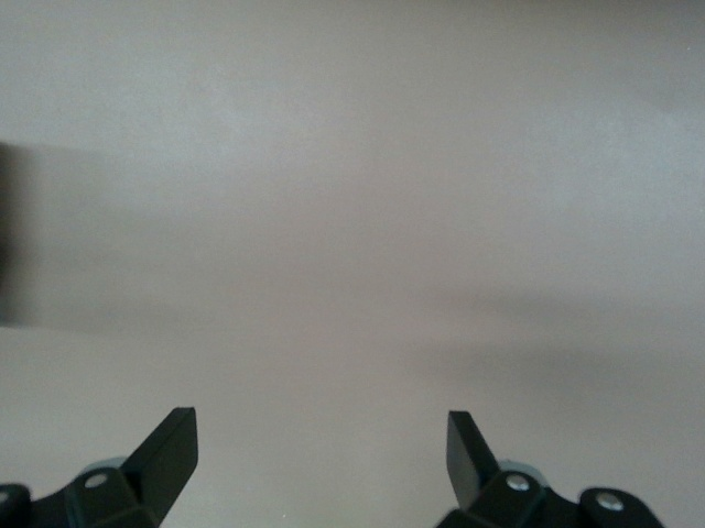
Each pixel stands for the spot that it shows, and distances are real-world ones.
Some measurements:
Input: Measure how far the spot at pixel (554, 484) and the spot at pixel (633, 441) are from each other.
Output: 12.6 centimeters.
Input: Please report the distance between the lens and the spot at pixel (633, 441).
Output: 59.5 centimeters.
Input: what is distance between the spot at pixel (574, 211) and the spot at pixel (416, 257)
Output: 20.9 centimeters.
